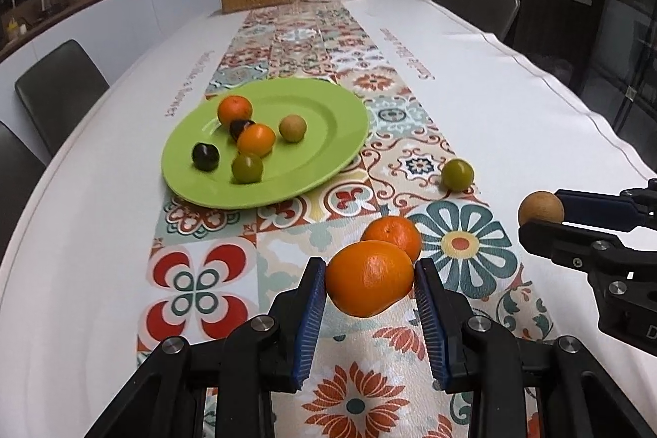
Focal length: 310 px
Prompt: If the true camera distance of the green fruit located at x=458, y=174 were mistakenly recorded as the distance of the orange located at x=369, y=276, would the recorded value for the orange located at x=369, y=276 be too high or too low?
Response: Too high

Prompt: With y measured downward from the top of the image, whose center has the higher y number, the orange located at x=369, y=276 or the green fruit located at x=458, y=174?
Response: The orange

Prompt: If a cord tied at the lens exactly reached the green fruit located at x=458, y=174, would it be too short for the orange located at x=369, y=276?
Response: No

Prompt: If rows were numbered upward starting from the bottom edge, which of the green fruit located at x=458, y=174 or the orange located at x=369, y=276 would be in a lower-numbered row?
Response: The orange

